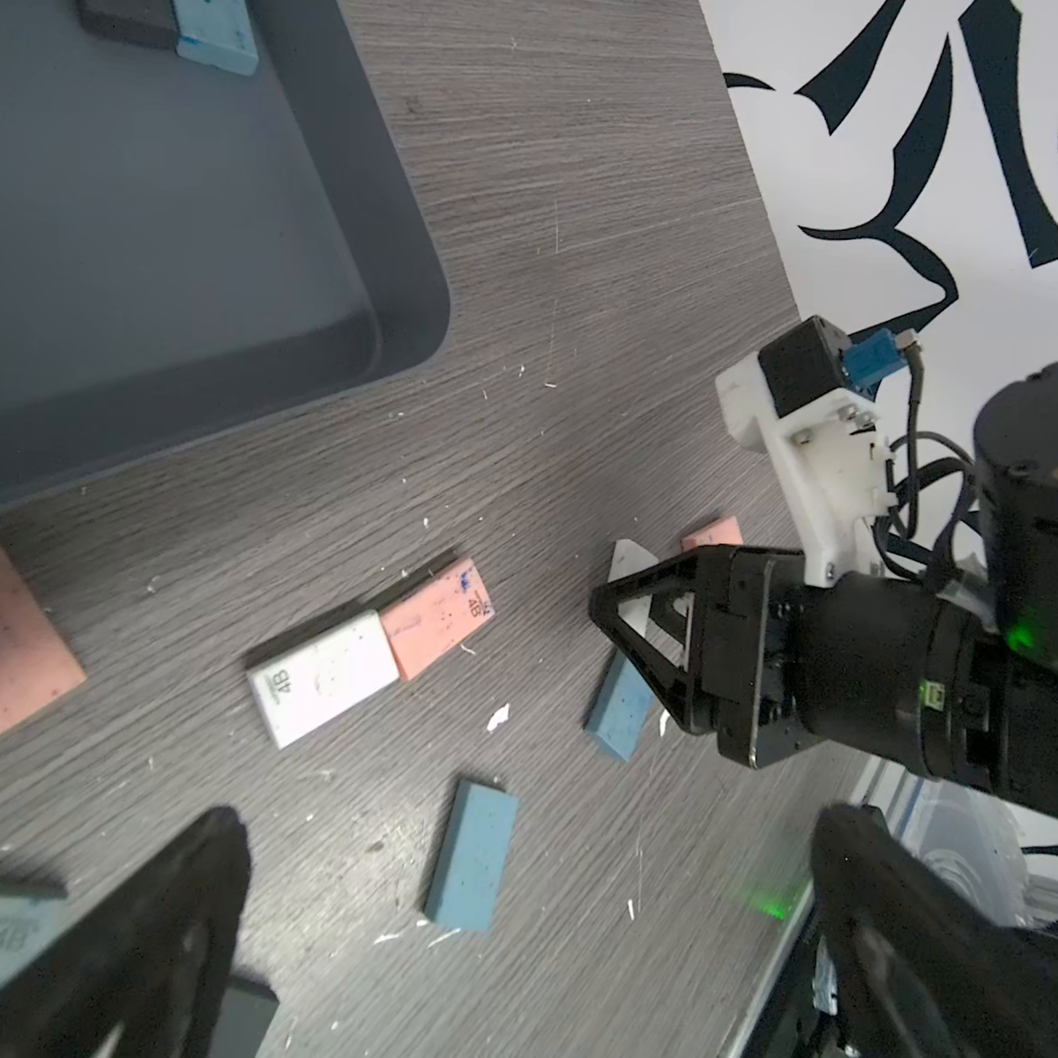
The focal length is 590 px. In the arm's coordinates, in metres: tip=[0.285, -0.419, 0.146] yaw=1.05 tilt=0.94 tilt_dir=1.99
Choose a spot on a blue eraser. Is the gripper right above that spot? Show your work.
Blue eraser: pixel (473, 853)
Spot straight below the gripper: (274, 754)
Offset right in the picture ≈ 0.073 m
Offset up in the picture ≈ -0.037 m
Picture right, in the arm's axes = (cos(yaw), sin(yaw)) = (cos(1.05), sin(1.05)) = (0.498, 0.867)
Picture up, in the arm's axes = (-sin(yaw), cos(yaw)) = (-0.867, 0.498)
Move = offset right · picture right + offset up · picture up = 0.073 · (0.498, 0.867) + (-0.037) · (-0.867, 0.498) = (0.068, 0.045) m
New position = tip + move = (0.285, -0.419) + (0.068, 0.045) = (0.353, -0.374) m
Distance to move = √(0.068² + 0.045²) = 0.082 m
Lined up (within 0.02 m)? 0.082 ≥ 0.02, so no
